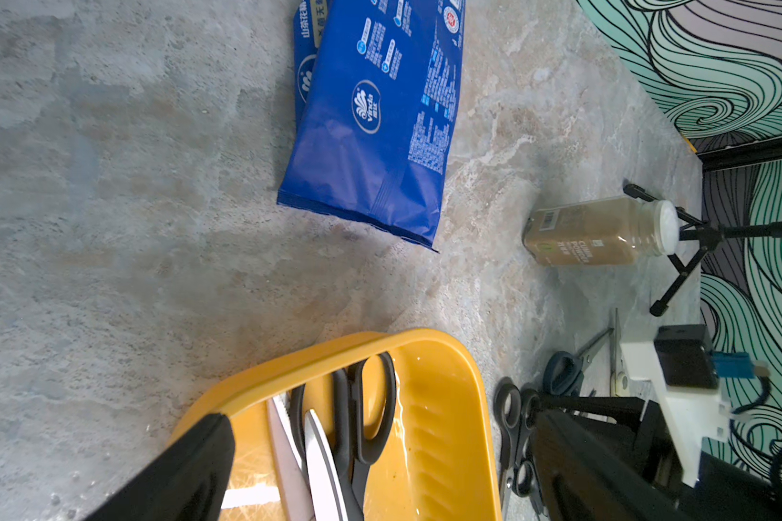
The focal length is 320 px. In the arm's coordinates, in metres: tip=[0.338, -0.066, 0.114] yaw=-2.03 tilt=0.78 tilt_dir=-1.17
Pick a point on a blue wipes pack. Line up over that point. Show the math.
Blue wipes pack: at (378, 18)
Spot straight below the gripper: (283, 358)
Error right in the image: about 0.037 m
Error up in the image: about 0.181 m
Image right, in the arm's axes = (cos(yaw), sin(yaw)) = (cos(-2.03), sin(-2.03)) = (-0.443, -0.896)
Image up, in the arm's axes = (-sin(yaw), cos(yaw)) = (0.896, -0.443)
Move = error right * image right + error up * image up = 0.037 * (-0.443, -0.896) + 0.181 * (0.896, -0.443) = (0.146, -0.113) m
Goal = tip + move = (0.338, -0.066) + (0.146, -0.113) = (0.484, -0.179) m
Distance to move = sqrt(0.146^2 + (-0.113)^2) = 0.185 m
Lined up before moving (within 0.02 m)? 0.185 >= 0.02, so no
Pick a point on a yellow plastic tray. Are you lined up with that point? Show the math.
Yellow plastic tray: at (432, 483)
Spot straight below the gripper: (283, 358)
Error right in the image: about 0.096 m
Error up in the image: about -0.085 m
Image right, in the arm's axes = (cos(yaw), sin(yaw)) = (cos(-2.03), sin(-2.03)) = (-0.443, -0.896)
Image up, in the arm's axes = (-sin(yaw), cos(yaw)) = (0.896, -0.443)
Move = error right * image right + error up * image up = 0.096 * (-0.443, -0.896) + (-0.085) * (0.896, -0.443) = (-0.119, -0.048) m
Goal = tip + move = (0.338, -0.066) + (-0.119, -0.048) = (0.219, -0.114) m
Distance to move = sqrt((-0.119)^2 + (-0.048)^2) = 0.128 m
Lined up (within 0.02 m)? 0.128 >= 0.02, so no
